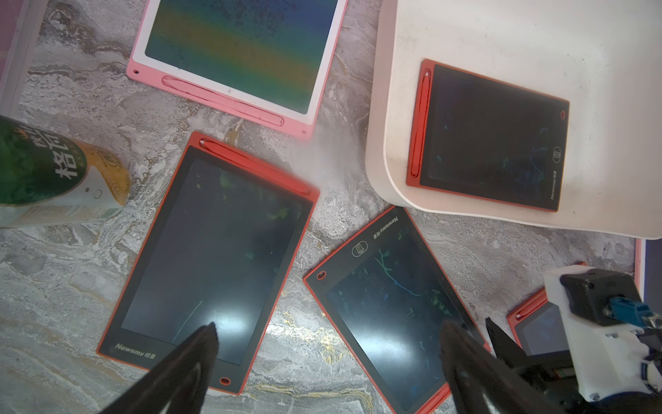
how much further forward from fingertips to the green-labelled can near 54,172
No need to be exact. 3 in.
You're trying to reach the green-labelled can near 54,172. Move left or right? Left.
